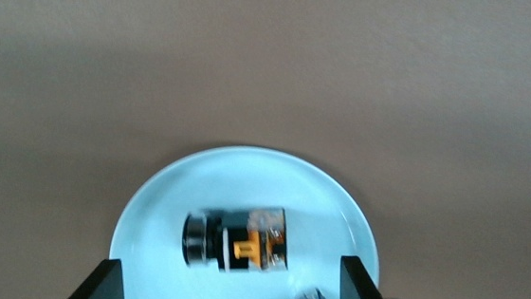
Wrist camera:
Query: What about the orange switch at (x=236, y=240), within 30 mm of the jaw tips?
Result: No.
